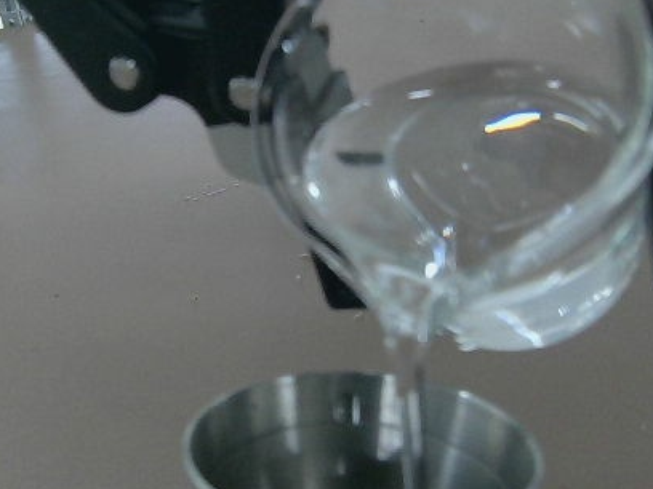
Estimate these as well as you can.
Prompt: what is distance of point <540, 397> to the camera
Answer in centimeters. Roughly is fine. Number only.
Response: 36

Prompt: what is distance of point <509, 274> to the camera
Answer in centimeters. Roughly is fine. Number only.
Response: 9

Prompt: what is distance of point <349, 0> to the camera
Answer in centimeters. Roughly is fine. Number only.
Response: 9

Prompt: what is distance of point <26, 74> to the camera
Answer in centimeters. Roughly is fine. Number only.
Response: 93

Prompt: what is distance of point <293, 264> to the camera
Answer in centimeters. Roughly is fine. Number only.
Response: 49

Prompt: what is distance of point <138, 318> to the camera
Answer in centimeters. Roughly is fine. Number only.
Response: 45

